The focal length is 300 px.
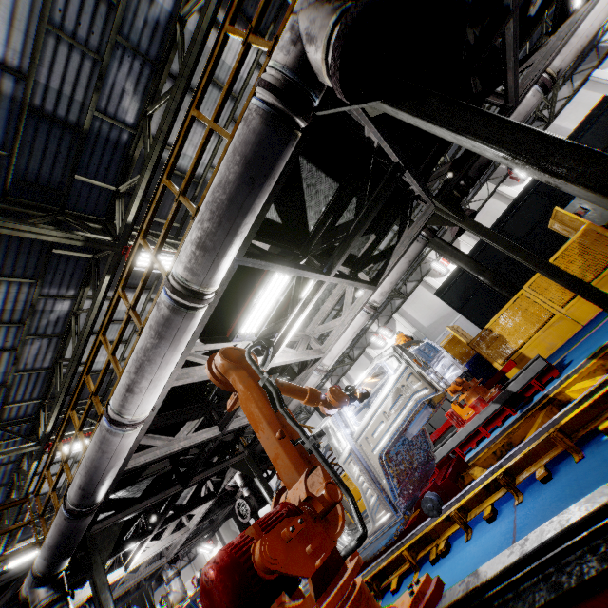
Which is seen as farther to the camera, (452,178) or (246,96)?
(246,96)

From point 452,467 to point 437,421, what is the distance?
7.22 meters

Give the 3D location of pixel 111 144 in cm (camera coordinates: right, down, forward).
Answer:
(-432, -357, 683)

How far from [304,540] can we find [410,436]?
261 centimetres

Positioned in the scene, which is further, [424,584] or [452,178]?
[452,178]

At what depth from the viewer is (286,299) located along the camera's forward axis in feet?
19.7

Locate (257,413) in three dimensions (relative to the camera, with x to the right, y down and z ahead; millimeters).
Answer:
(-324, 773, 2141)

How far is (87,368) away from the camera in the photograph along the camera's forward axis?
5621mm

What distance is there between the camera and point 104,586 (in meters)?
5.00

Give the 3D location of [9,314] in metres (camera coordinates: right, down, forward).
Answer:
(-7.50, 0.28, 7.75)

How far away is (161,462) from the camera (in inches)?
282

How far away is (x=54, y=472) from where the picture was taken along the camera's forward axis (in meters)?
12.9

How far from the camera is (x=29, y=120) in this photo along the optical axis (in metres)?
5.77

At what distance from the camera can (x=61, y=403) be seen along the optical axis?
30.0 feet

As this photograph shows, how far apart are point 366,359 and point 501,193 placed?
1670 centimetres

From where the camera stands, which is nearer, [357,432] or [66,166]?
[357,432]

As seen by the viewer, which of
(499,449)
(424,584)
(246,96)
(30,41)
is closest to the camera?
(424,584)

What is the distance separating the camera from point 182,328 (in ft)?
10.7

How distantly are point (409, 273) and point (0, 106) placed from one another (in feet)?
81.2

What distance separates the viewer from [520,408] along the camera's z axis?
564cm

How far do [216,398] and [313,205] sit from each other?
3.43 meters

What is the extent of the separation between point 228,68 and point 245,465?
10.2 metres

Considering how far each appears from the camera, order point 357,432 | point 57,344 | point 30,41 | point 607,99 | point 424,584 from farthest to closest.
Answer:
point 607,99 > point 57,344 > point 30,41 > point 357,432 > point 424,584
